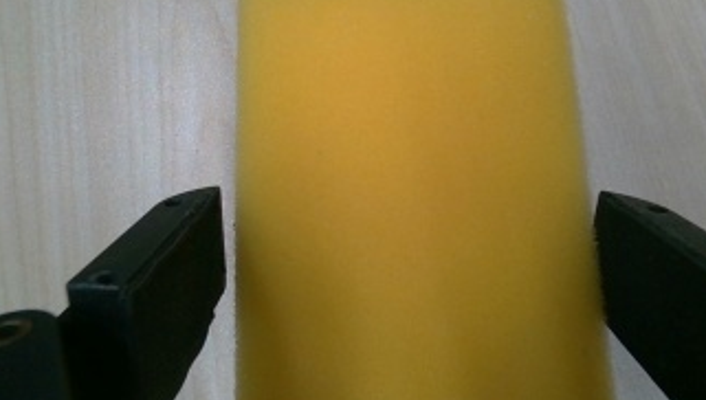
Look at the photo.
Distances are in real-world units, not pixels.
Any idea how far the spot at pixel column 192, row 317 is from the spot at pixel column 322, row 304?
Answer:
0.9 inches
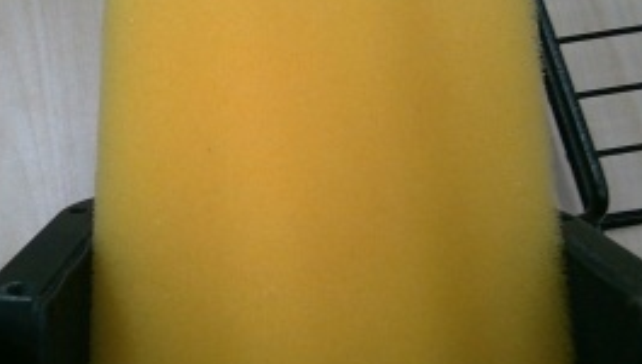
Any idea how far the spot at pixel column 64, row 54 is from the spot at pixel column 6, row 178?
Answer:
2.0 inches
